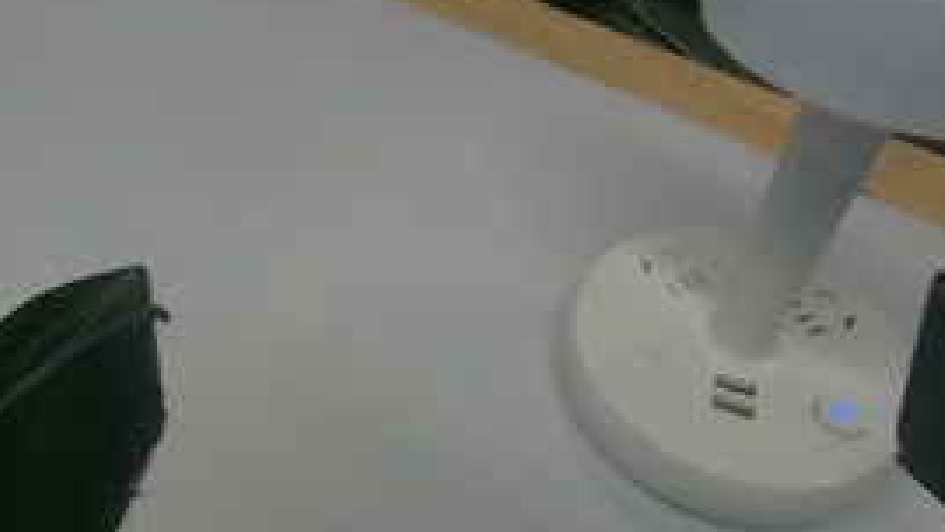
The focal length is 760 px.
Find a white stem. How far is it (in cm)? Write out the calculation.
Pixel: (834, 145)
Edges: (757, 217), (823, 250)
Size in the image = √((823 - 757)² + (250 - 217)²) = 74 px
True size ≈ 2.1 cm
Depth = focal length · true size / size in the image = 760 · 2.1 / 74 = 21.6 cm
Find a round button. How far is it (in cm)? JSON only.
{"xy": [834, 411], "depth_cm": 24.0}
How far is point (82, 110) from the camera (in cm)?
38.5
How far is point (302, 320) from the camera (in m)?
0.295
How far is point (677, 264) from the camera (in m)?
0.286
